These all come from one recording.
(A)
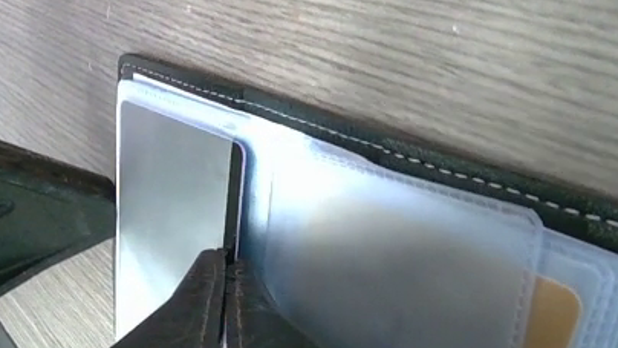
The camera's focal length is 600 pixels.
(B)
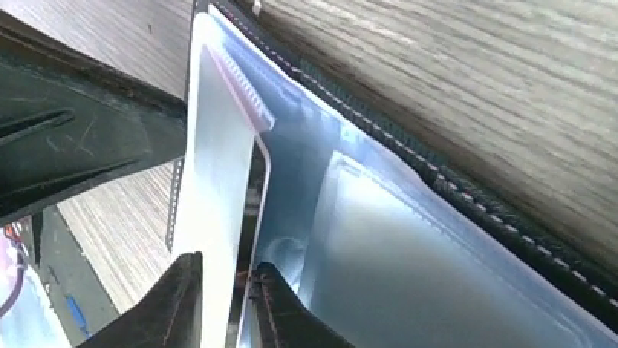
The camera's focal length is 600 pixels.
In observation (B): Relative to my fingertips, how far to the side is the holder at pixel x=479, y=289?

Right by 0.046 meters

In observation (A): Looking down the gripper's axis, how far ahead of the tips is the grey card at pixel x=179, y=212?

0.020 meters

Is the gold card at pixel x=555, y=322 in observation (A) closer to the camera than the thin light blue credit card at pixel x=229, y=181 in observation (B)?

Yes

